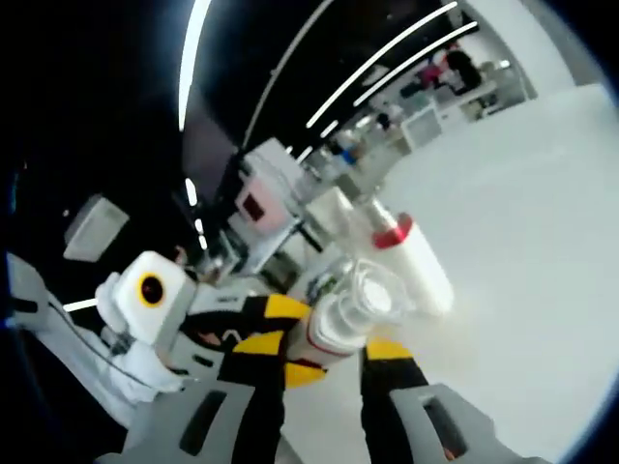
Would you say pixel (385,103) sits under 600 cm away from the camera?
Answer:
Yes
How far away does pixel (442,318) sit from the point where this was shot?
Answer:
About 19.7 cm from the camera.
Which one's further back, pixel (224,330) or pixel (346,247)?
Answer:
The farther one is pixel (346,247).
Report the depth value at pixel (406,226).
Answer:
Roughly 17.1 cm.
Tell me how far it is between pixel (442,318) and pixel (224,330).
Answer:
Roughly 23.0 cm in a straight line.
